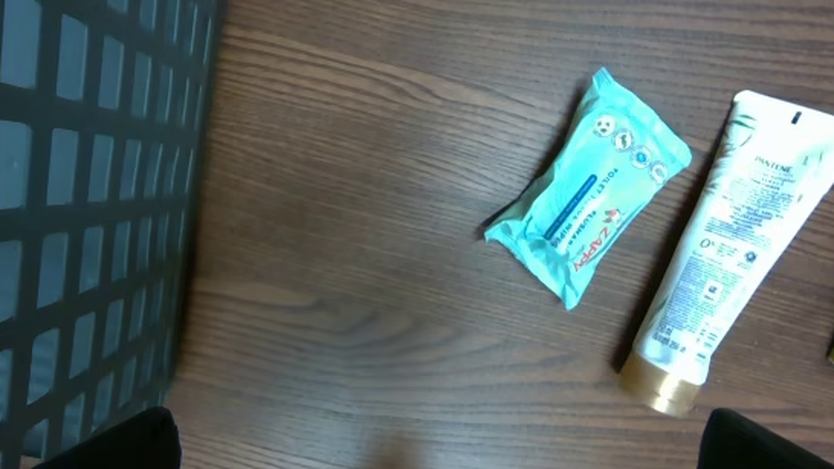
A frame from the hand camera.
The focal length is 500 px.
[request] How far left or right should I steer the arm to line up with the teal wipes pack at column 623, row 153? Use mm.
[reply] Right by 118 mm
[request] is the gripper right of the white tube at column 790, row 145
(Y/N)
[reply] N
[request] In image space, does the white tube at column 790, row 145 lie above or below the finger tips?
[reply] Above
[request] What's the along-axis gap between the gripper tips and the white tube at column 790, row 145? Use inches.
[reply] About 9.4 in
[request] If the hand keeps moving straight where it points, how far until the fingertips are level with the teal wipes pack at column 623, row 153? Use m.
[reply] About 0.232 m
